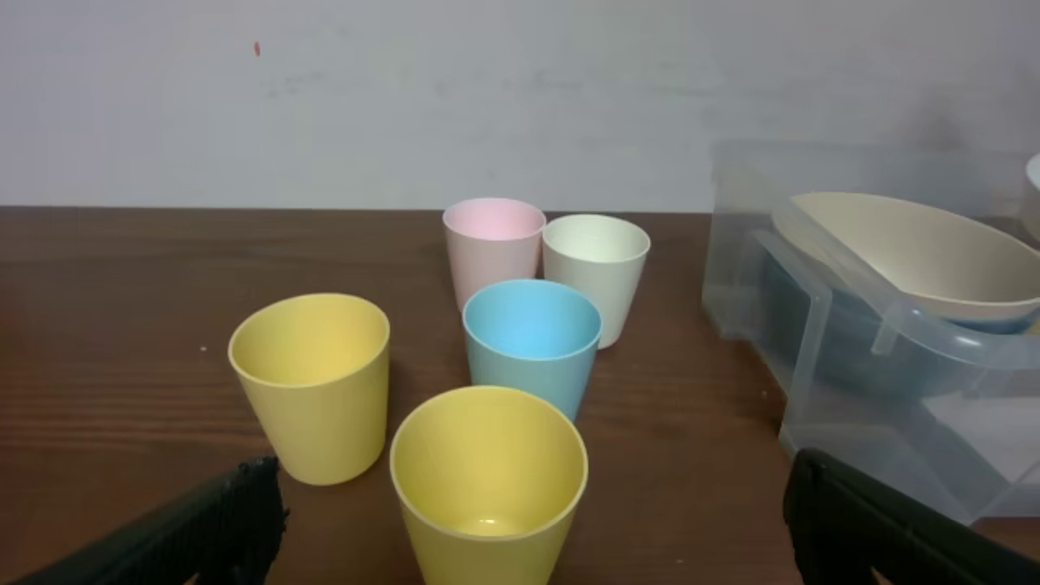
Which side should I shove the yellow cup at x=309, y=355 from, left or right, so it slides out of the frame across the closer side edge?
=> Right.
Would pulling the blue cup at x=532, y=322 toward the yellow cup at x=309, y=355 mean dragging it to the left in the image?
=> Yes.
